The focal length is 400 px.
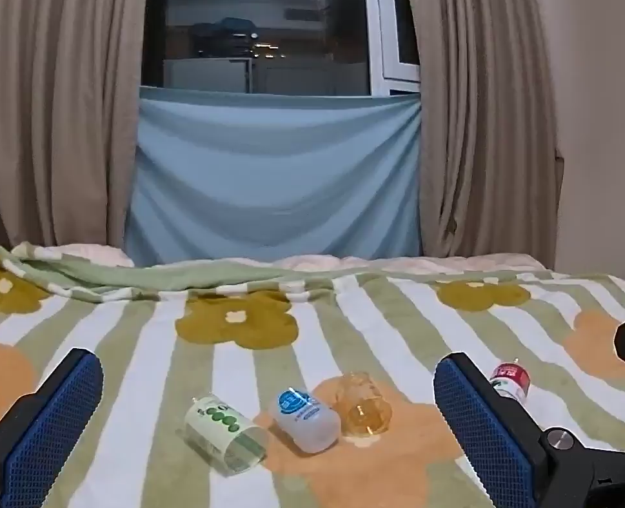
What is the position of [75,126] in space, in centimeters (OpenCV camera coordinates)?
(-68.1, -37.1, 96.0)

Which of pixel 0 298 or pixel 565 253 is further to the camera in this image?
pixel 565 253

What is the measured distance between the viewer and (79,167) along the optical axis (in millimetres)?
992

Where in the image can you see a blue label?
(295, 402)

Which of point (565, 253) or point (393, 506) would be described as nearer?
point (393, 506)

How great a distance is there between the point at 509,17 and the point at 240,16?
104.0cm

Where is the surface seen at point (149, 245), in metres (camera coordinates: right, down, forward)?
(-0.543, -0.026, 1.254)

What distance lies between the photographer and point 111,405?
19.72 inches

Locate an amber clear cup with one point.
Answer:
[364, 403]

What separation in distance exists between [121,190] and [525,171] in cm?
141.4

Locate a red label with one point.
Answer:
(509, 379)

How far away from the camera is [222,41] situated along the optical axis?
1319mm

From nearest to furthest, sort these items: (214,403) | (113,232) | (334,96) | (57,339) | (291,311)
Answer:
(214,403) < (57,339) < (291,311) < (113,232) < (334,96)

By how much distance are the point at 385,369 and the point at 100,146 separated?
38.11 inches

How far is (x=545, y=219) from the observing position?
133.3cm

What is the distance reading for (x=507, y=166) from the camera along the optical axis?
1331mm

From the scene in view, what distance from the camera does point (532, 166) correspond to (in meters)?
1.326

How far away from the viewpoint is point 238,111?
4.103 feet

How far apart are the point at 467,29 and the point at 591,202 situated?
73.4 centimetres

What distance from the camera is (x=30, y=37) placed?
0.883 meters
